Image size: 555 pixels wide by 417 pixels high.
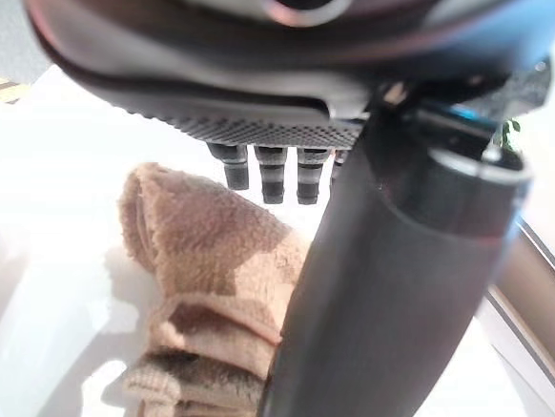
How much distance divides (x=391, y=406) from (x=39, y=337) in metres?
0.135

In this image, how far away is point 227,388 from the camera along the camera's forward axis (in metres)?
0.084

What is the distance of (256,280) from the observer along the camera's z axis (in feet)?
0.343

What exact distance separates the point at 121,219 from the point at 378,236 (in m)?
0.118

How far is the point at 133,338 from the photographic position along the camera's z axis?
13.2 centimetres

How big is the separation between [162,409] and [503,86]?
11.8cm

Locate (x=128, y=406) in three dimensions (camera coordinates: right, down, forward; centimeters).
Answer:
(-6.0, 8.0, 11.6)

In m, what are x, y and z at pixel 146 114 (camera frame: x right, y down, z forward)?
(-0.029, -0.021, 0.067)

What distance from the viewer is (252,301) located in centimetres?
9.8

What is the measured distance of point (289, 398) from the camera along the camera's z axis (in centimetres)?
6.8

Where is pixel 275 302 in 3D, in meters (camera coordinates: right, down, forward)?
(-0.001, 0.033, 0.101)

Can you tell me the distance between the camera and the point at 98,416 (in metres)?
0.111

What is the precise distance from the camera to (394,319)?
53 millimetres

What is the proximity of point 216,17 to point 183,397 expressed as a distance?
94 millimetres

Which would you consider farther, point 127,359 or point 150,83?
point 127,359

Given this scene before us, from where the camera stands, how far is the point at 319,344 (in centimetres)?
6.1

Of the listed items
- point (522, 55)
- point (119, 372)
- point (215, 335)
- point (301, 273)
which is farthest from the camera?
point (119, 372)

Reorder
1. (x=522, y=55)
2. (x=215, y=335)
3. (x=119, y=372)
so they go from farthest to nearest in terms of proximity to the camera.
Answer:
(x=119, y=372), (x=215, y=335), (x=522, y=55)

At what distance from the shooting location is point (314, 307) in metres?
0.062

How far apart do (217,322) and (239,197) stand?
0.056m

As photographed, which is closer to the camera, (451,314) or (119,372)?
(451,314)

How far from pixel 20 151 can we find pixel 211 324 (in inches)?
5.74

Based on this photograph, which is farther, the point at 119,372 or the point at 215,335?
the point at 119,372
